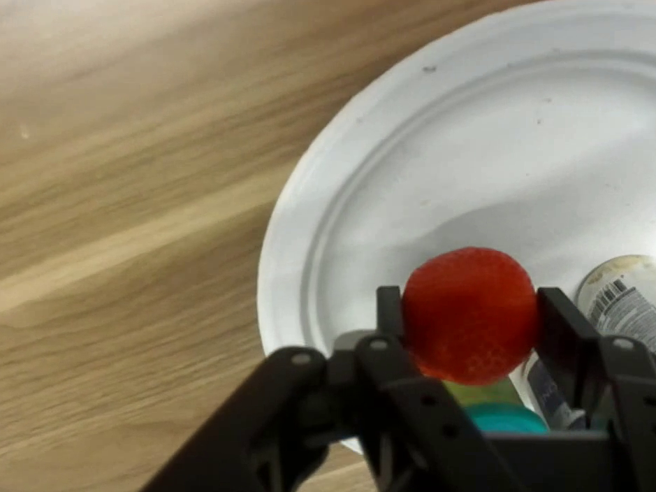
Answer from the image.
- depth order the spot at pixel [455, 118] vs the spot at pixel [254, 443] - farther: The spot at pixel [455, 118]
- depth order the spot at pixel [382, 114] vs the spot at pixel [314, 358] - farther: The spot at pixel [382, 114]
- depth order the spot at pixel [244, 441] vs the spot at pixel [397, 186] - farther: The spot at pixel [397, 186]
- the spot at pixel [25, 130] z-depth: 186 millimetres
